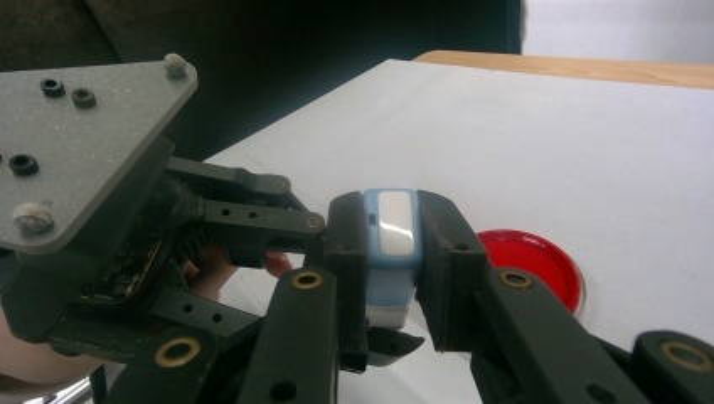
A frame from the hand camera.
> Checking: how far is the point at (74, 281) from my camera right now?
[A] 1.9 inches
[B] 2.9 inches
[C] 4.3 inches
C
> Could you estimate how far the point at (207, 41) is from the camera?
[A] 40.0 inches
[B] 65.9 inches
A
> From the point at (275, 226), how far is the point at (207, 41)?
[A] 8.8 inches
[B] 14.8 inches
[C] 41.7 inches
[D] 24.9 inches
C
> camera distance: the point at (334, 46) less than the point at (408, 367)?
[A] No
[B] Yes
A
> what depth is the point at (671, 29) at
[A] 16.3 inches
[B] 28.3 inches
[C] 49.0 inches
[D] 9.4 inches
C
> i need the depth for the point at (561, 179)
[A] 10.9 inches
[B] 20.3 inches
A
> depth of the point at (275, 226)
[A] 5.6 inches
[B] 16.1 inches
[C] 11.3 inches
[D] 7.9 inches
A
> What's the straight distance from the point at (671, 29) over to the point at (334, 46)?
[A] 23.6 inches
[B] 45.3 inches
B
